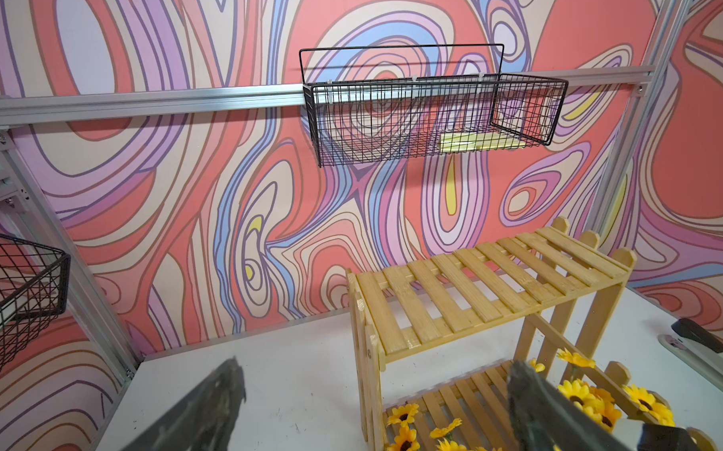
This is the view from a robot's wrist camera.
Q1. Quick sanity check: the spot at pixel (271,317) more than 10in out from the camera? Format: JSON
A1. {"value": true}

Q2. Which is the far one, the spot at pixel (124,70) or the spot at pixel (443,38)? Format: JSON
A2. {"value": "spot at pixel (443,38)"}

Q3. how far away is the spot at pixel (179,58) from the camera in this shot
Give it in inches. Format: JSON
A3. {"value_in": 16}

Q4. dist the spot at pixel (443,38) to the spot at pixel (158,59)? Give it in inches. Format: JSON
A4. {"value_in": 19}

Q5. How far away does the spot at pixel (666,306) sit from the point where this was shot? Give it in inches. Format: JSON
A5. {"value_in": 25}

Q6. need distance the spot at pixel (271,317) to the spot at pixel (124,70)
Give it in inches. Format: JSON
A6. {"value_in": 20}

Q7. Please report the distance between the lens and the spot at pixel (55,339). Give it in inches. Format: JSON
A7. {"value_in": 18}

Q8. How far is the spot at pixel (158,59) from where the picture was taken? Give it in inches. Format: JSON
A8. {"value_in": 16}

